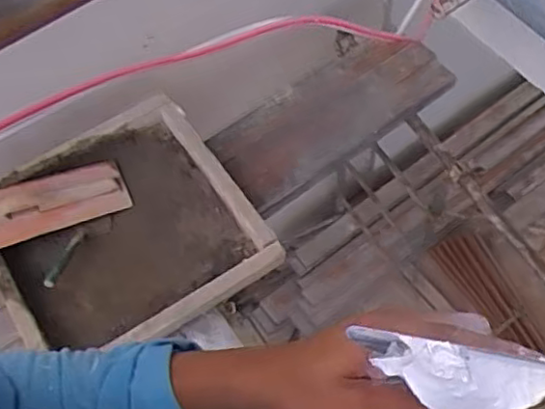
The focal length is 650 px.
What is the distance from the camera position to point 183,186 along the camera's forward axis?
69.05 inches

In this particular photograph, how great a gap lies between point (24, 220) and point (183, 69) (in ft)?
2.24

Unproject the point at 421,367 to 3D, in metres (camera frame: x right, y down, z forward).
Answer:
(0.059, 0.065, 0.257)

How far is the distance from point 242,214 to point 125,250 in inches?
12.24

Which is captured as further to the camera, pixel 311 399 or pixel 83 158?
pixel 83 158

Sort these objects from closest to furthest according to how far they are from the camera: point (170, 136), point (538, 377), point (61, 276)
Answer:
point (538, 377)
point (61, 276)
point (170, 136)

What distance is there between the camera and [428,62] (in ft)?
6.58

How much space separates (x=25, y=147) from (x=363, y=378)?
1780mm

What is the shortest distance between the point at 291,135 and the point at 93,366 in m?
1.53

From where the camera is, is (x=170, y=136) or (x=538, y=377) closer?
(x=538, y=377)

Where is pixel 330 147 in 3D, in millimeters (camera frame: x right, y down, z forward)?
(170, -169, 1901)

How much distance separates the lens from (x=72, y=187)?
1713mm

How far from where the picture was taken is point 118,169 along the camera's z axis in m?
1.76

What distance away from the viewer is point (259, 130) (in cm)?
192.0

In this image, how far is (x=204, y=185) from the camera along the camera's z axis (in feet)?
5.76

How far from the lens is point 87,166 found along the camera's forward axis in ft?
5.78

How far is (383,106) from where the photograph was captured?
78.11 inches

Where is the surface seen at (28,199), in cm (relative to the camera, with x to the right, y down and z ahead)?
(-62.1, -1.4, 167.4)

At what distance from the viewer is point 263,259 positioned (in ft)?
5.16

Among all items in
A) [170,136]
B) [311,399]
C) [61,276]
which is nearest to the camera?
[311,399]

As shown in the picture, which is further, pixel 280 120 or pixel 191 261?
pixel 280 120

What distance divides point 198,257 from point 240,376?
1281 millimetres

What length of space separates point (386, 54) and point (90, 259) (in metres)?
1.07
